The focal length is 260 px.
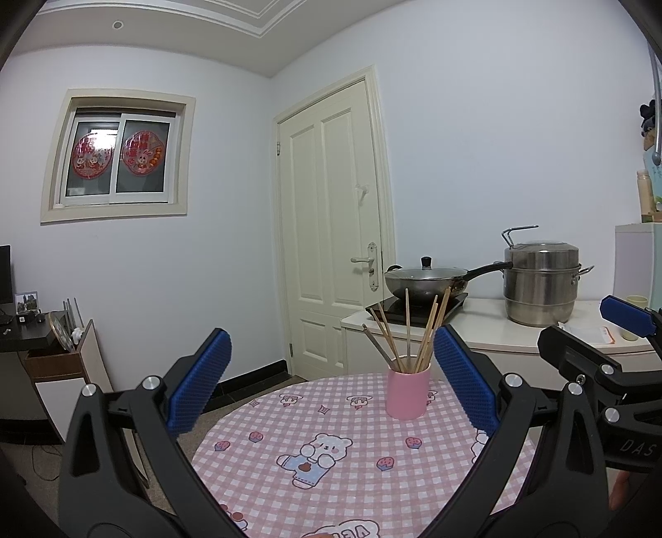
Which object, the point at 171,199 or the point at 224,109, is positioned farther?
the point at 224,109

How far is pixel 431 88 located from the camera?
3.336ft

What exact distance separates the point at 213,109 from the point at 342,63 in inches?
38.38

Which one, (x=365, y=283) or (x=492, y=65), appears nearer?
(x=492, y=65)

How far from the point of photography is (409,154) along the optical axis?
3.777 feet

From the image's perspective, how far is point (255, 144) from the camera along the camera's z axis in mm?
1799

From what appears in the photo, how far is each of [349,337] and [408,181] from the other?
2.571ft

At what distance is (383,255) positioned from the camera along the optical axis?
1.29 m

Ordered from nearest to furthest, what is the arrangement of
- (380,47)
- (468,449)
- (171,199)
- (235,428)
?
(468,449) < (235,428) < (380,47) < (171,199)

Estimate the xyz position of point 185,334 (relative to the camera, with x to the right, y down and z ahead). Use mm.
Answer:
(-948, 506, 1393)

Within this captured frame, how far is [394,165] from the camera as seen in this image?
1212 millimetres

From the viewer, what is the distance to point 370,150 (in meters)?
1.30

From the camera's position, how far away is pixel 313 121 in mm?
1569

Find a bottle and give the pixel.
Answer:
(645, 194)

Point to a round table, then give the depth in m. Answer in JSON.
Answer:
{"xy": [289, 422], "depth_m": 0.414}

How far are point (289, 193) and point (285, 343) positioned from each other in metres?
1.15

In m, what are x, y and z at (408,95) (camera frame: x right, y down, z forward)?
(0.394, -0.829, 1.105)

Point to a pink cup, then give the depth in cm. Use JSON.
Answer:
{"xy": [407, 392], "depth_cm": 39.5}

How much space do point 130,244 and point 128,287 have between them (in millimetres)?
253

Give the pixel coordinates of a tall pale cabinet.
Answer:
(633, 260)

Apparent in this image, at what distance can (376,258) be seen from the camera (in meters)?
1.32
